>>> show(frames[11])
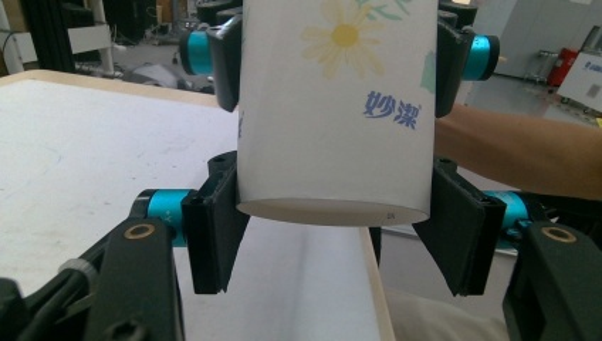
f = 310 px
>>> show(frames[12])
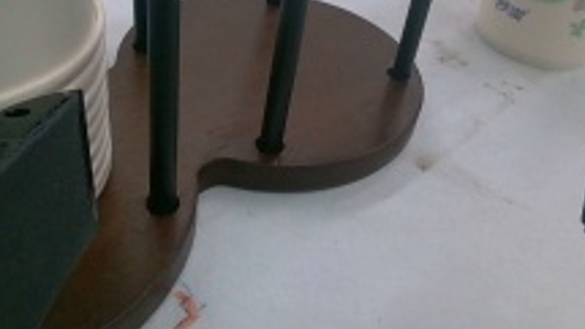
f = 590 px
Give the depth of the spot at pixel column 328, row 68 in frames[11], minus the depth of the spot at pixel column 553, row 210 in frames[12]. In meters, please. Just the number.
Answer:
-0.125
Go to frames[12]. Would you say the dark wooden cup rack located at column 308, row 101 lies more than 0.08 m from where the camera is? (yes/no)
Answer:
Yes
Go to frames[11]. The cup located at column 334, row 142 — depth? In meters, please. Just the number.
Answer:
0.062
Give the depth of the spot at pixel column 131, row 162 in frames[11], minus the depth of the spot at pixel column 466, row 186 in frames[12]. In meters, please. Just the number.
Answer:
0.136
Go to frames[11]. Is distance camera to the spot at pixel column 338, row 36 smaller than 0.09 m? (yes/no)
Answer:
Yes
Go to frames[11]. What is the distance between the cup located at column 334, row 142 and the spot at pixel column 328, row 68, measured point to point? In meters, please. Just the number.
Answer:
0.015
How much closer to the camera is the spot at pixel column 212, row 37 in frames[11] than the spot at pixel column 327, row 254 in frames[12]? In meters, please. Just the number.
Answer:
0.059
